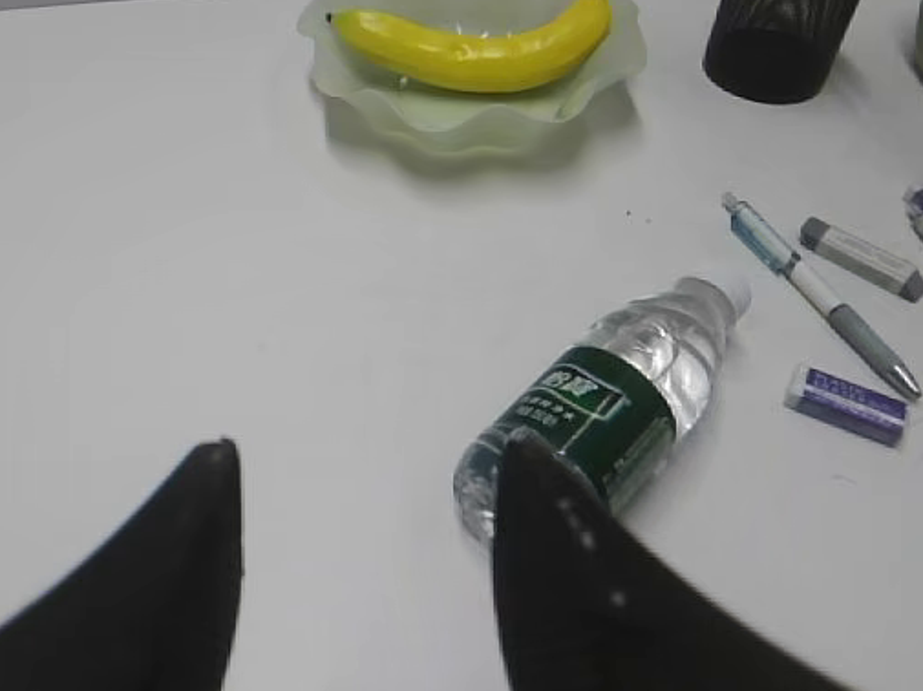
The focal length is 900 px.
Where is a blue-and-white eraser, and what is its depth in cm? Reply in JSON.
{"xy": [839, 403], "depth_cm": 40.4}
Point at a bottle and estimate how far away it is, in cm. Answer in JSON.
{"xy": [624, 393], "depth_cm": 35.5}
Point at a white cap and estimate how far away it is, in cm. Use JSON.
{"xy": [730, 280], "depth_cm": 43.1}
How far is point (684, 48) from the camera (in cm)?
62.6
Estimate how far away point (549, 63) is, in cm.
56.5
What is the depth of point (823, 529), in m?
0.374
